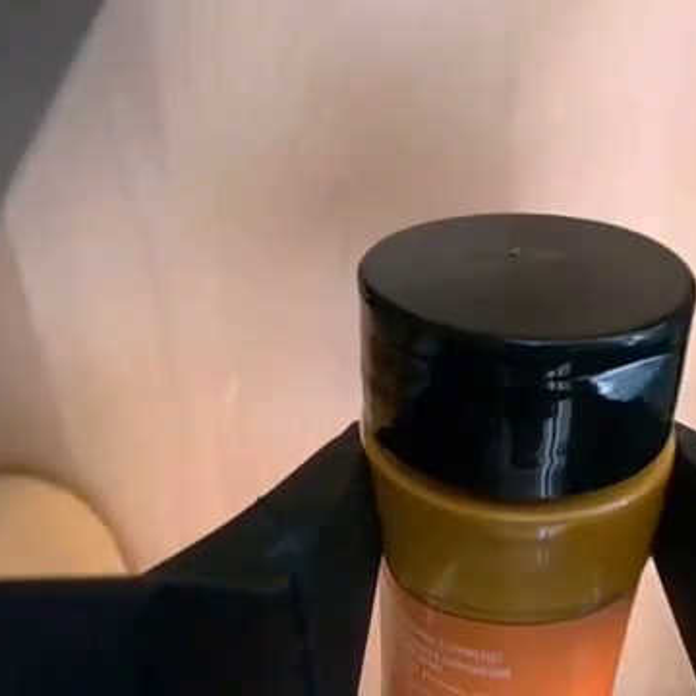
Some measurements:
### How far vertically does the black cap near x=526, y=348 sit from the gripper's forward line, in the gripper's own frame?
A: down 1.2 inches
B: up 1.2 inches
B: up 1.2 inches

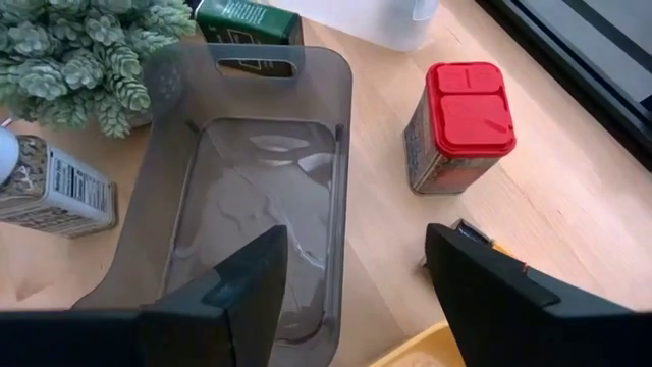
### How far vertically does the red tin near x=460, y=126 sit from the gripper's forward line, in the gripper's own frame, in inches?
up 0.7 inches

